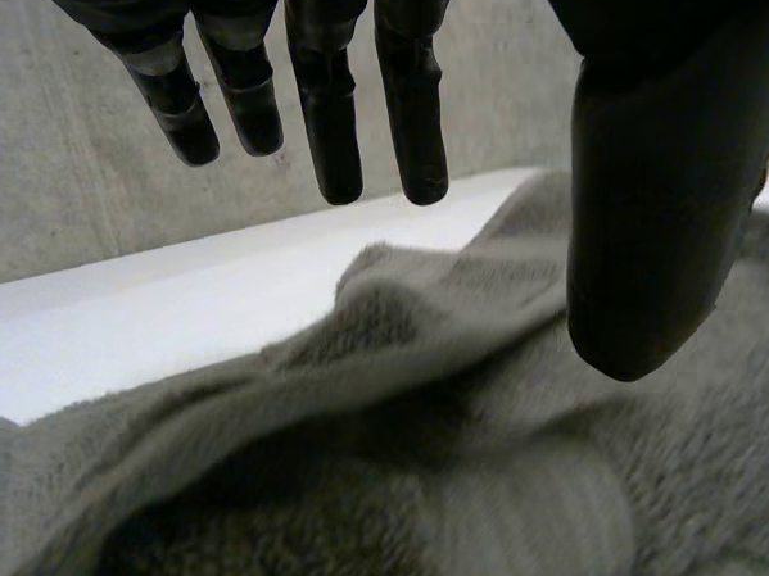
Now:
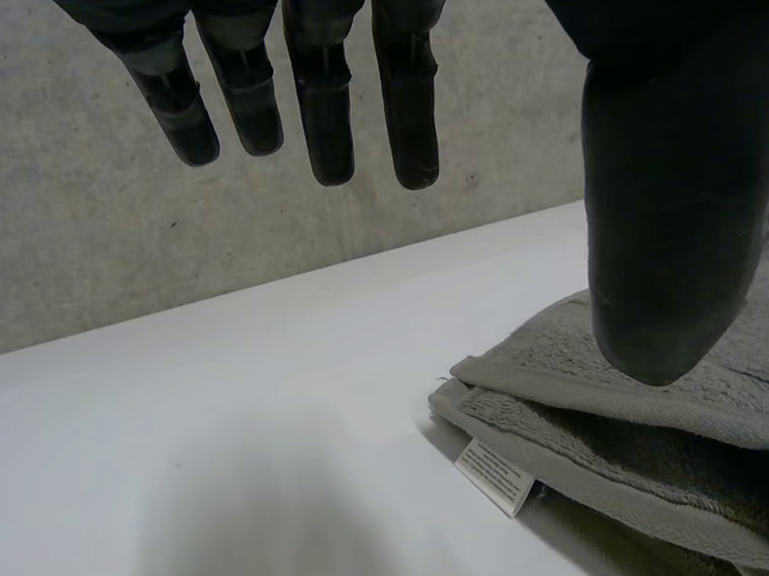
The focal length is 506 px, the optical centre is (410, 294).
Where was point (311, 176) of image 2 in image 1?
[43, 143]
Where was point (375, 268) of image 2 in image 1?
[139, 266]
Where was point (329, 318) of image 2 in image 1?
[12, 336]
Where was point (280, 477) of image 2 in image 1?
out of view
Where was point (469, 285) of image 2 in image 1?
[241, 283]
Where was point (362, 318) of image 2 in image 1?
[62, 334]
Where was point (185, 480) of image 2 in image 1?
out of view
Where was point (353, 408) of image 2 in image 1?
out of view
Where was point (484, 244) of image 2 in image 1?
[290, 235]
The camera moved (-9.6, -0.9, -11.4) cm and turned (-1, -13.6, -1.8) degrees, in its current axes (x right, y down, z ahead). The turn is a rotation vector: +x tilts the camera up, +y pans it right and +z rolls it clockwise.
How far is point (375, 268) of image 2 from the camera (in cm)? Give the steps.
Match in image 1: (139, 266)
Lens distortion: small
Without the rotation = (139, 266) rotated by (1, 13.6, 1.8) degrees = (279, 254)
Parallax in x = 279 - 375 = -96 px
Pixels from centre = 279 - 410 = -131 px
Depth = (focal length * move right - pixels from centre * move ahead) / parallax = (506 * (-9.6) - (-131) * (-11.4)) / (-96) = (-4857.6 - 1493.4) / (-96) = -6351 / (-96) = 66.2 cm
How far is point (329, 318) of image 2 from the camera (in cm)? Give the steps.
Match in image 1: (12, 336)
Lens distortion: small
Without the rotation = (12, 336) rotated by (1, 13.6, 1.8) degrees = (178, 313)
Parallax in x = 178 - 329 = -151 px
Pixels from centre = 178 - 410 = -232 px
Depth = (focal length * move right - pixels from centre * move ahead) / parallax = (506 * (-9.6) - (-232) * (-11.4)) / (-151) = (-4857.6 - 2644.8) / (-151) = -7502.4 / (-151) = 49.7 cm
